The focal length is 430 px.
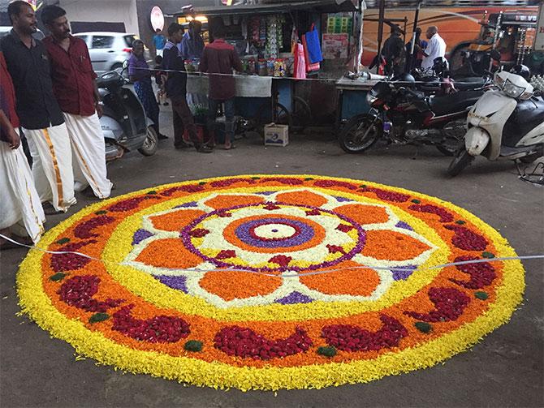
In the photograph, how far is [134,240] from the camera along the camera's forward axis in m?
3.60

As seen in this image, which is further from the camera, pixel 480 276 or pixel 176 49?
pixel 176 49

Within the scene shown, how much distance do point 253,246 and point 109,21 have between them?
61.0 ft

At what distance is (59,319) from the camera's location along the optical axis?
2547 mm

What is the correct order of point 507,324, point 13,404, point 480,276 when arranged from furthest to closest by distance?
point 480,276 > point 507,324 > point 13,404

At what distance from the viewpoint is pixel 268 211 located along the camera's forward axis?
4.15 meters

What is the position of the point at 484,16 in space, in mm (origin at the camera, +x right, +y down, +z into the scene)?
(6525, -5764, 13266)

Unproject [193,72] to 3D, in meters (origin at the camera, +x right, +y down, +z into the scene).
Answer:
(-1.34, -2.25, 7.38)

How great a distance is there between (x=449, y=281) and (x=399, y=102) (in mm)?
3934

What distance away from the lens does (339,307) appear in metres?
2.62

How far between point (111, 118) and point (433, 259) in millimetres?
4383

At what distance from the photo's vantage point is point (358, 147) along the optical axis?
6.50 metres

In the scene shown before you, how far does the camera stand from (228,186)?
498 centimetres

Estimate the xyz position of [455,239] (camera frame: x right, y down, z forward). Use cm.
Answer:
(152, 30, 356)

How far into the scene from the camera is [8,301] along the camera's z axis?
281 centimetres

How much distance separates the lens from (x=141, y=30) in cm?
1989

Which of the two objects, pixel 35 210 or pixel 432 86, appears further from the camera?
pixel 432 86

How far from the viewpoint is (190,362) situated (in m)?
2.17

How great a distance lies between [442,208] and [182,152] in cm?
414

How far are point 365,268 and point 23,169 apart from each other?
282 cm

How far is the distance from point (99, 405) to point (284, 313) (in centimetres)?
109

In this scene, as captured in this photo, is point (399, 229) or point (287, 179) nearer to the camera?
point (399, 229)

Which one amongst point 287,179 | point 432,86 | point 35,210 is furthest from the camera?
point 432,86
